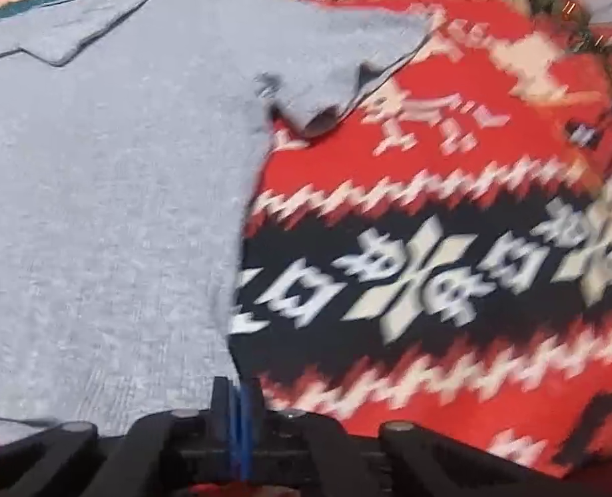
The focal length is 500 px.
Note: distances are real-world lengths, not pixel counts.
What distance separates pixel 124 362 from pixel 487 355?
141 millimetres

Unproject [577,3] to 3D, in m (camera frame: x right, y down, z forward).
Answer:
(0.745, -0.642, 1.048)

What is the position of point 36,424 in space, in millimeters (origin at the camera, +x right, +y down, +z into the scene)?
(-102, 68, 161)

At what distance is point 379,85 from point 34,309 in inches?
8.78

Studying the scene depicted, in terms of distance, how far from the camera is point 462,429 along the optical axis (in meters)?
0.162

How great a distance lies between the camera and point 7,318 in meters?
0.189

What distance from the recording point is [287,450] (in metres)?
0.089

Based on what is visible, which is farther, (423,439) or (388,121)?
(388,121)

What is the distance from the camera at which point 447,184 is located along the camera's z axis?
23.3cm

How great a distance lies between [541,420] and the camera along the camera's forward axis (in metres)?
0.160

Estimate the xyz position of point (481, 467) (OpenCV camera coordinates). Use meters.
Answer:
(0.031, 0.036, 0.073)

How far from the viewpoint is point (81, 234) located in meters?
0.217

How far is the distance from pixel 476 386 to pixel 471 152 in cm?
12.7

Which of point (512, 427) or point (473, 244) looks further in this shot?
point (473, 244)

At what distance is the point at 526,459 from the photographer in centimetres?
15.0

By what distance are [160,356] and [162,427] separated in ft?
0.324

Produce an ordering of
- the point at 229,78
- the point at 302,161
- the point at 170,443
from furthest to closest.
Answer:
the point at 229,78, the point at 302,161, the point at 170,443

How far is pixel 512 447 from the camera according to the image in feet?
0.511

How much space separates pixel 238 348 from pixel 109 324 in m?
0.055

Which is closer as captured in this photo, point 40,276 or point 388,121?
point 40,276

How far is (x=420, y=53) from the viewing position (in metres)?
0.304

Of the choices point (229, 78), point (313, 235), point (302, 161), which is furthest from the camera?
point (229, 78)

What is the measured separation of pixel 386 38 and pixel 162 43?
15.7cm
